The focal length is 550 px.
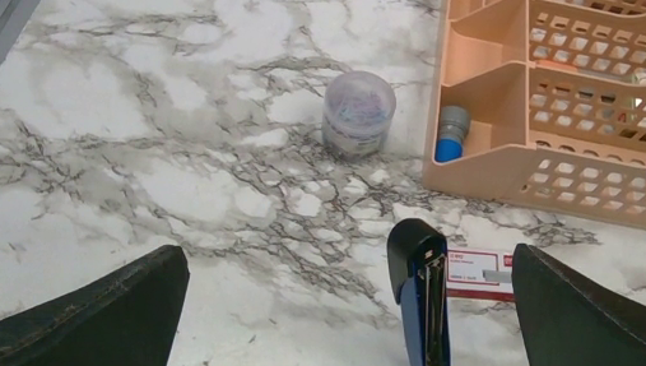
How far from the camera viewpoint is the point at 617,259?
0.45 metres

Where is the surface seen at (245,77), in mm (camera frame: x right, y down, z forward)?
(-71, -98, 522)

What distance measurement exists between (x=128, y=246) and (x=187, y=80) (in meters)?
0.16

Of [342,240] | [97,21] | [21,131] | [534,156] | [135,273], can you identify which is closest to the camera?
[135,273]

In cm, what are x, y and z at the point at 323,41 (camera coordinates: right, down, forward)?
(0.1, -14.0, 55.0)

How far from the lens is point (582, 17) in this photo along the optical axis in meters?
0.48

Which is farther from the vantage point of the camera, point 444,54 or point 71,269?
point 444,54

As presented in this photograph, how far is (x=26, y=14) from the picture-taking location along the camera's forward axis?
0.55 m

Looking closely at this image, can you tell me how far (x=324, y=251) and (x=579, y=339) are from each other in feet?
1.15

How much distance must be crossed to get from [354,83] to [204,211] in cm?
16.1

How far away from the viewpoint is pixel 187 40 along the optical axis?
539 mm

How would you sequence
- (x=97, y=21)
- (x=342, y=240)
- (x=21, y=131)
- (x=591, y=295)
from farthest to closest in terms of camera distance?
(x=97, y=21) → (x=21, y=131) → (x=342, y=240) → (x=591, y=295)

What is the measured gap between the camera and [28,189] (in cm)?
45.7

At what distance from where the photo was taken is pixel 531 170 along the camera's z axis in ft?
1.39

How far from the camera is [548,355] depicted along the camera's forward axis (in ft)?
0.38

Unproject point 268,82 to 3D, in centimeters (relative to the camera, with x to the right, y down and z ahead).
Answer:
(-4.9, -9.4, 52.1)

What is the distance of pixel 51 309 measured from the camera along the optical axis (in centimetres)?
10.2

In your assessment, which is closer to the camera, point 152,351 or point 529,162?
point 152,351

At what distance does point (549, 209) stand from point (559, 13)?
0.18m

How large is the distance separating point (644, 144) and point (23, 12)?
60.5 cm

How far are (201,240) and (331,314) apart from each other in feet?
0.39

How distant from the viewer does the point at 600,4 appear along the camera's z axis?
56.2 cm

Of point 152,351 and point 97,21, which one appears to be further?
point 97,21
